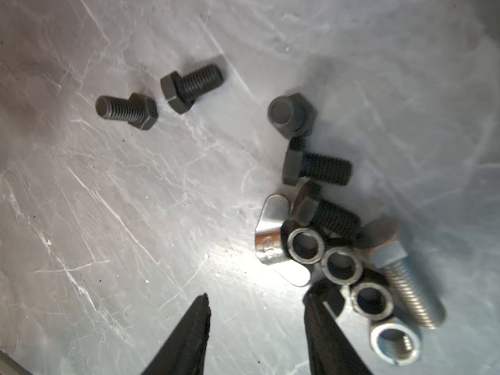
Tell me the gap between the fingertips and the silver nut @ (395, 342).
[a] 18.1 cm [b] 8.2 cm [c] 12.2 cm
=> [b] 8.2 cm
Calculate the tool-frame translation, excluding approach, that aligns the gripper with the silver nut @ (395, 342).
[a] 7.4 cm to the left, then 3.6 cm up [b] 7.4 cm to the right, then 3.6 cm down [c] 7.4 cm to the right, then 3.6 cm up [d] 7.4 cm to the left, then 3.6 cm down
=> [b] 7.4 cm to the right, then 3.6 cm down
